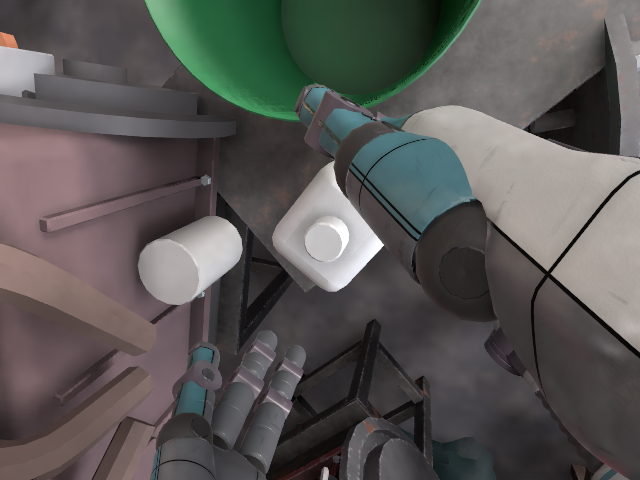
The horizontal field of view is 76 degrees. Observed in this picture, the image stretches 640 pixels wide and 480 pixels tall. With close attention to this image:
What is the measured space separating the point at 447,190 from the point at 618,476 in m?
0.76

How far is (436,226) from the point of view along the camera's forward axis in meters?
0.10

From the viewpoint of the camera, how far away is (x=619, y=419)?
63 mm

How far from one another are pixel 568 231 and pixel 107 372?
57.0cm

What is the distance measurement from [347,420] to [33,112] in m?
0.97

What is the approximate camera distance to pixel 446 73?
54.4cm

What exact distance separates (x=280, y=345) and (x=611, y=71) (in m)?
1.38

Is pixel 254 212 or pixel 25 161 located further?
pixel 254 212

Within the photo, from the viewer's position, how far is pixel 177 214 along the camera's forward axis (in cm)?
60.3

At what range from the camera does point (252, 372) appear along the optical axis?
0.30 metres

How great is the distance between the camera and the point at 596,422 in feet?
0.22

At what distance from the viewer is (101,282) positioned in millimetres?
472

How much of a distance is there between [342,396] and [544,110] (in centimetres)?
135.0

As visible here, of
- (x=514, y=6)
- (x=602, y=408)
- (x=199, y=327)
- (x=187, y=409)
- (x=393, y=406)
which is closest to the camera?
(x=602, y=408)

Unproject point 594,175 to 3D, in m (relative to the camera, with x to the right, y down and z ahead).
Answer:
(0.051, -0.012, 0.076)

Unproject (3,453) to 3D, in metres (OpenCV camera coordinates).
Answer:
(-0.271, 0.183, 0.350)

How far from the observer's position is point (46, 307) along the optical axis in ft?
1.04

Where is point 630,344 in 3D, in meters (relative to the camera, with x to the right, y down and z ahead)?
(0.045, 0.015, 0.060)

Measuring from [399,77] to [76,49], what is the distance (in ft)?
4.60

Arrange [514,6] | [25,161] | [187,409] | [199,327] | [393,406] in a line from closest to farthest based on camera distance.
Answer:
1. [187,409]
2. [25,161]
3. [514,6]
4. [199,327]
5. [393,406]

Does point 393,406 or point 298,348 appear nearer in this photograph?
point 298,348

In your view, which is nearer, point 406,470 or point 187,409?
point 187,409

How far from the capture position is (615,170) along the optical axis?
0.07m
